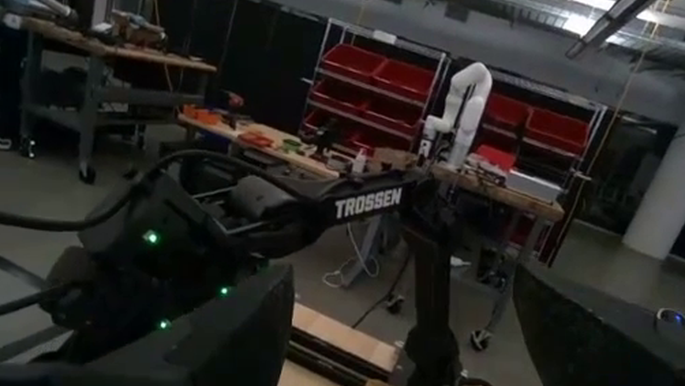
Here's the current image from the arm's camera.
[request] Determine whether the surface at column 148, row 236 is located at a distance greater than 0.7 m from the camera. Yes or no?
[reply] No.
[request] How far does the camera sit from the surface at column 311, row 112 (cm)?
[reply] 487.2
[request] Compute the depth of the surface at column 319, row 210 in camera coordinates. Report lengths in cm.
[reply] 40.6
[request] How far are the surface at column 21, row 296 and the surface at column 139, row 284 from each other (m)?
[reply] 2.260
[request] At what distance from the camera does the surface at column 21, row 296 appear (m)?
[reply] 2.122
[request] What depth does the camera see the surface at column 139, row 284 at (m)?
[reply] 0.346
